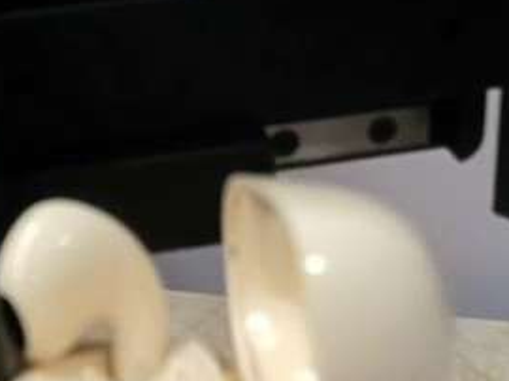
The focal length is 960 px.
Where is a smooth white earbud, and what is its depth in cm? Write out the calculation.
Location: (72, 268)
Endpoints: (72, 350), (101, 212)
Apparent span = √((101 - 72)² + (350 - 212)²) = 141 px
Actual span ≈ 1.6 cm
Depth = focal length · actual span / apparent span = 960 · 1.6 / 141 = 10.9 cm
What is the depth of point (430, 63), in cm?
17.6
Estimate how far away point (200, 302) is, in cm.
74.9
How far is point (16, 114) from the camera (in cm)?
17.1
